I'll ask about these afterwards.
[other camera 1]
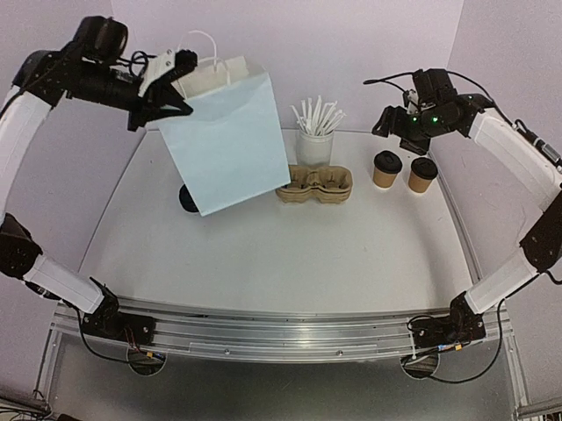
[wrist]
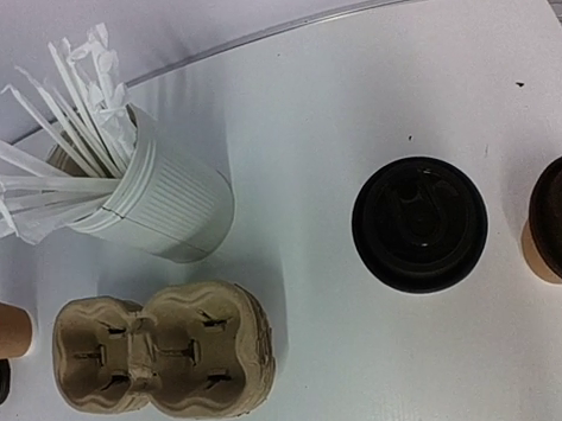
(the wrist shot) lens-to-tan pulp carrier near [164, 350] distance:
32.9 centimetres
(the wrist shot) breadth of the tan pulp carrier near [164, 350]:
10.0 centimetres
